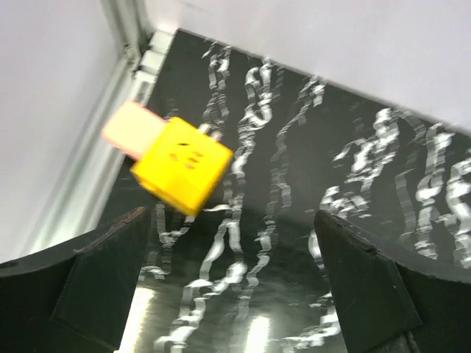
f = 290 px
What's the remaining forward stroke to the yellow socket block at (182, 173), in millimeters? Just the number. 72
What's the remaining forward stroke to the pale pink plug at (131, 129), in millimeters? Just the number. 109
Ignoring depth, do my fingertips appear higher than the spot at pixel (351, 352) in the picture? yep
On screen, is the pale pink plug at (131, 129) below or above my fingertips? above
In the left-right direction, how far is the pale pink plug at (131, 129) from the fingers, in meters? left by 0.089
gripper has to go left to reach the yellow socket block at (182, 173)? yep
